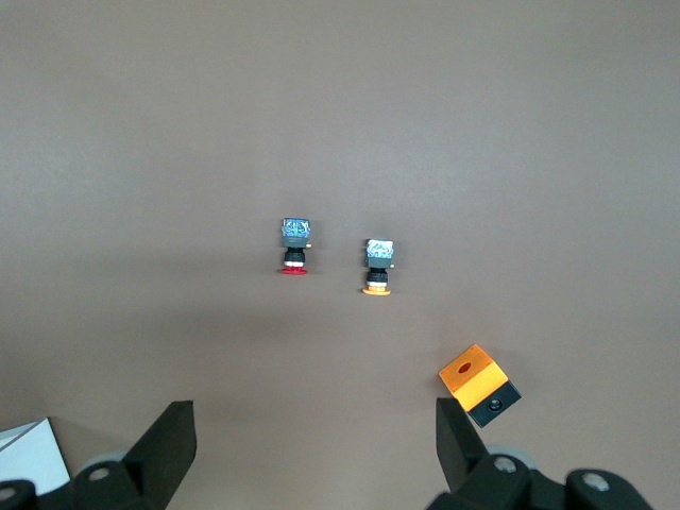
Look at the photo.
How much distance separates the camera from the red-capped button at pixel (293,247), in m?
Around 0.564 metres.
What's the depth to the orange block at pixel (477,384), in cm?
Around 54.1 centimetres.
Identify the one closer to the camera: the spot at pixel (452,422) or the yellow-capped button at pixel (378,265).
The spot at pixel (452,422), by the look of it.
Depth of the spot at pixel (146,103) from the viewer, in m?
That's 0.563 metres.
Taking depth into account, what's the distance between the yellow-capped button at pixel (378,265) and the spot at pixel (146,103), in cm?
Around 39.0 centimetres, point to point.
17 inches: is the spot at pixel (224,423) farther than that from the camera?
yes
